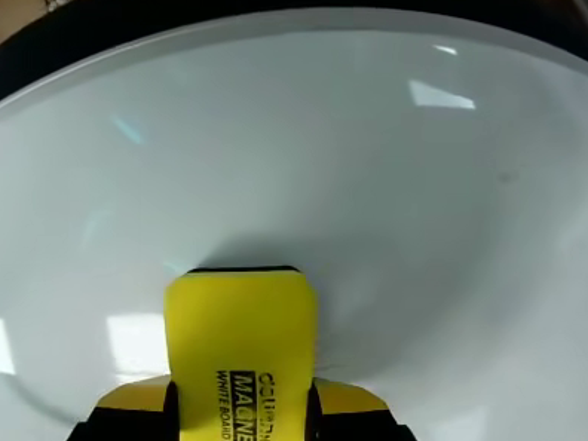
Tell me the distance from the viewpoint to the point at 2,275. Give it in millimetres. I'd say 112 mm.
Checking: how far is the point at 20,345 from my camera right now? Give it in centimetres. I'd say 11.0 cm.
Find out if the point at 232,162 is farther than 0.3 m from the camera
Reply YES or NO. NO
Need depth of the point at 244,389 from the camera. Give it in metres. Around 0.084 m.
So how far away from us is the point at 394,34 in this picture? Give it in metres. 0.131 m, roughly.
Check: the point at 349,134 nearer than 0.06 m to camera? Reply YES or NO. NO
